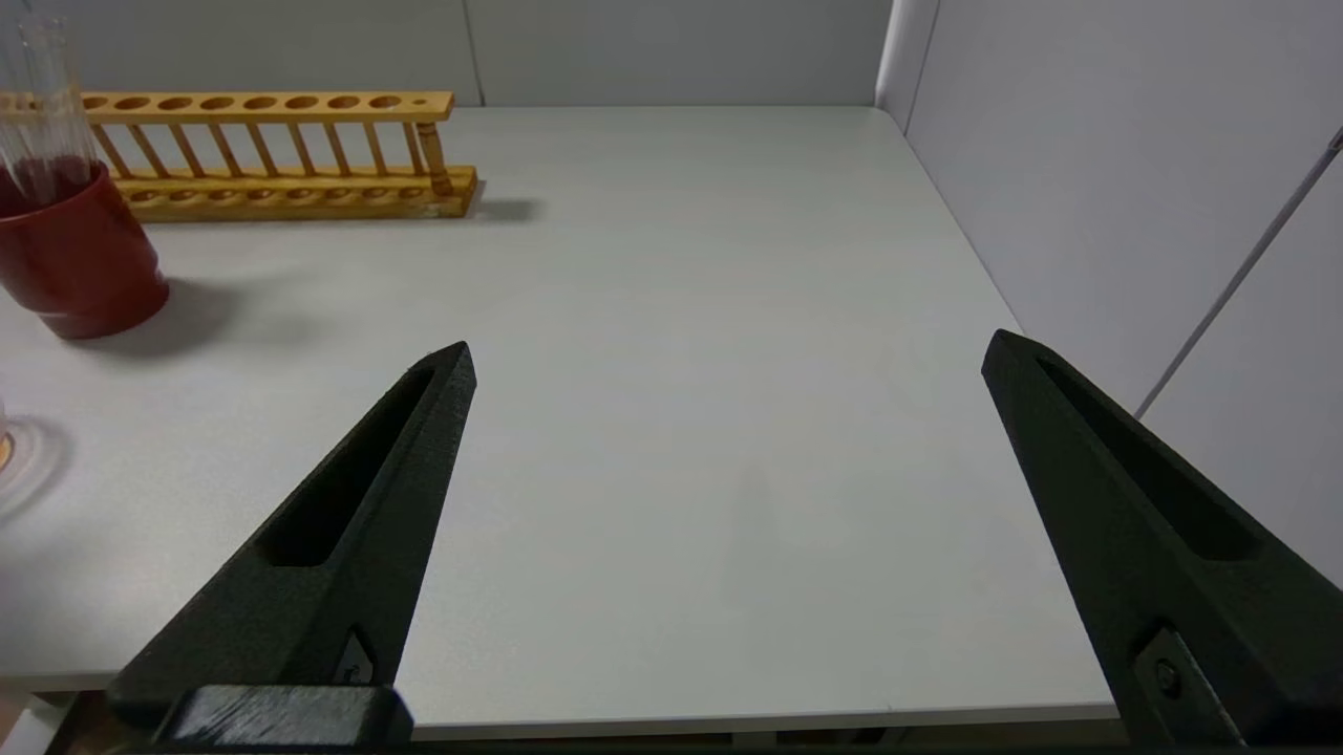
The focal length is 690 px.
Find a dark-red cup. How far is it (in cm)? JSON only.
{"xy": [81, 276], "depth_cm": 38.7}
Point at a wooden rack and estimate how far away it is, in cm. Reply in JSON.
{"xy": [422, 190], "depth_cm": 55.6}
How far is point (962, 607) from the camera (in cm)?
30.9
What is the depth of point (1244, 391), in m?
0.31
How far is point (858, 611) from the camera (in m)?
0.30
